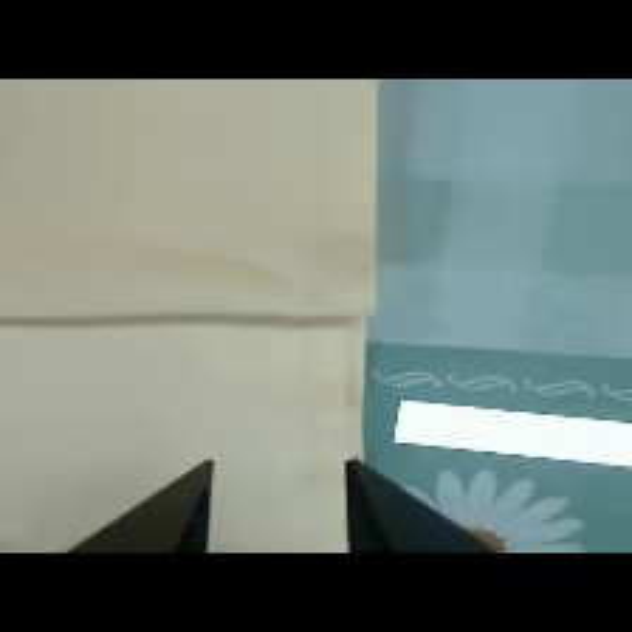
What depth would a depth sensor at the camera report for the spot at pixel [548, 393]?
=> From where the picture was taken, the spot at pixel [548, 393] is about 12.4 inches away.
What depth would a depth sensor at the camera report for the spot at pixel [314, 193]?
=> From where the picture was taken, the spot at pixel [314, 193] is about 10.8 inches away.
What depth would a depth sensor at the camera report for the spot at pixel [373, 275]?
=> From where the picture was taken, the spot at pixel [373, 275] is about 11.5 inches away.
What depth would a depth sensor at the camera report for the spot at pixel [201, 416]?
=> From where the picture was taken, the spot at pixel [201, 416] is about 13.5 inches away.
